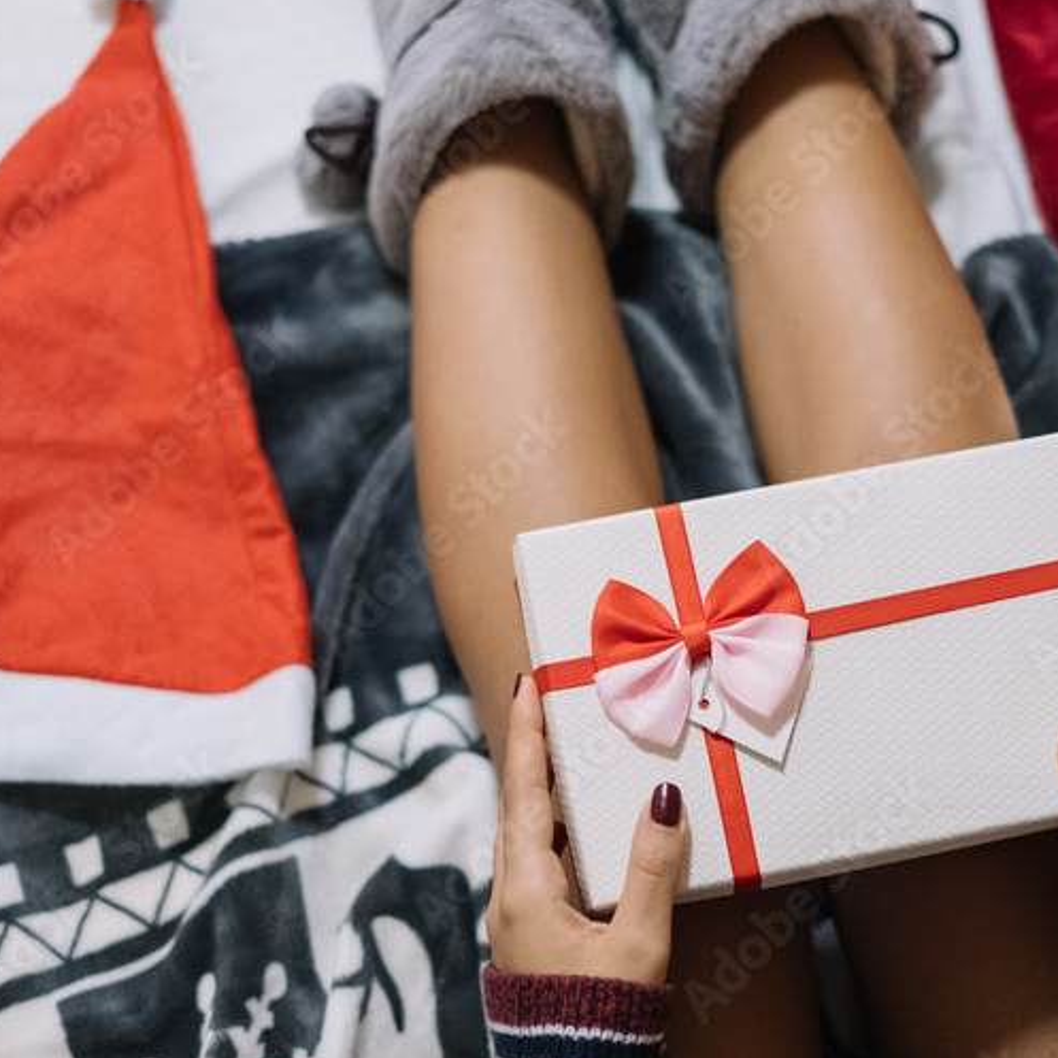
Let me know whether the pink bow exceeds 6 cm in width. Yes or no?
Yes
Is the pink bow nearer to the camera than the santa hat at (15, 490), or the other way round?
The pink bow
Camera-to-red ribbon on gift at (758, 599) range? Use centimeters.
53.5 cm
